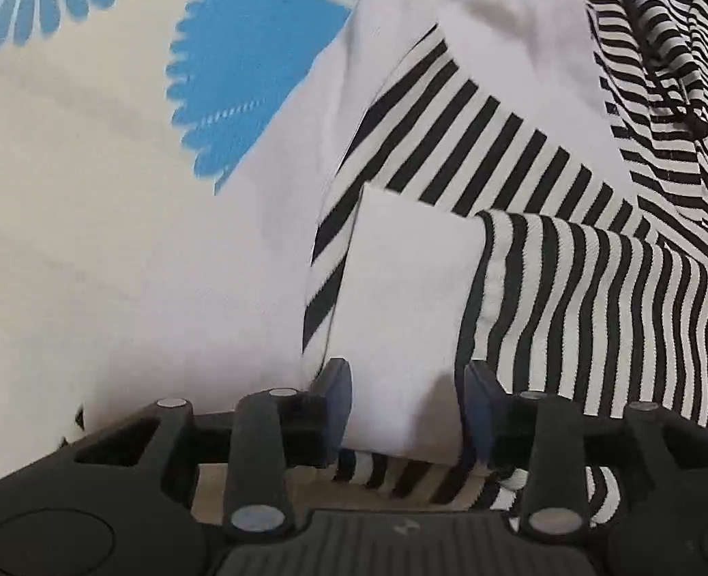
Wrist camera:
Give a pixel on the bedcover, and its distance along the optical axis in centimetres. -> (49,200), 19 cm
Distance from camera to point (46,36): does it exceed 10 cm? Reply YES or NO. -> YES
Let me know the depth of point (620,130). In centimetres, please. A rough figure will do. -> around 27 cm
